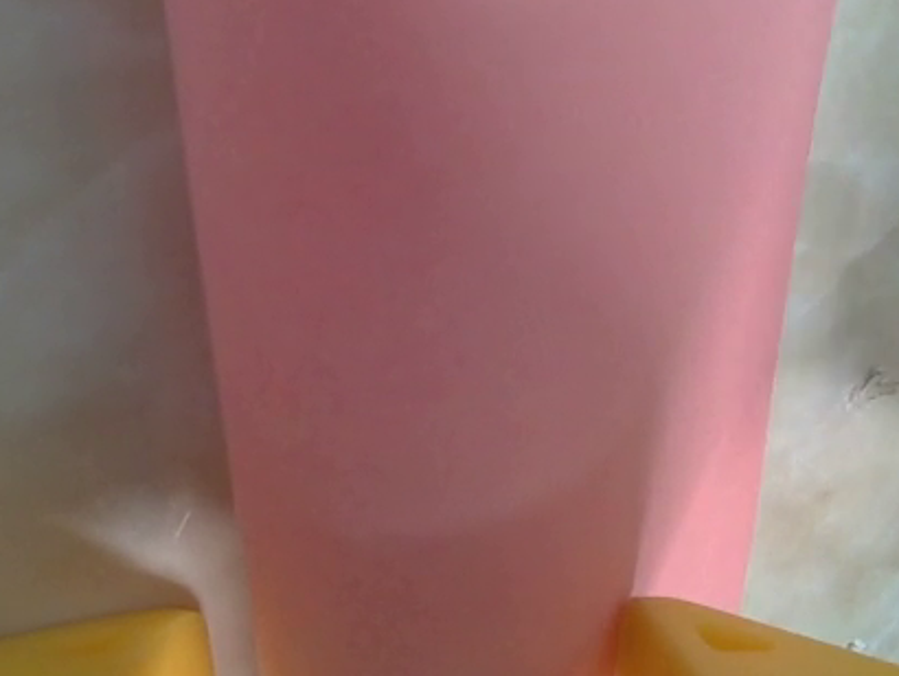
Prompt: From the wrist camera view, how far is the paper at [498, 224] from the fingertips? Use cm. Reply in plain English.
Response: Straight-line range from the fingertips to the paper at [498, 224]: 5 centimetres.

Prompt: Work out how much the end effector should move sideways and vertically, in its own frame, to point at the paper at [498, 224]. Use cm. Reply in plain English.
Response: In the gripper's own frame, pointing the fingers straight at the paper at [498, 224] calls for a shift of 1 centimetre to the right and 4 centimetres up.

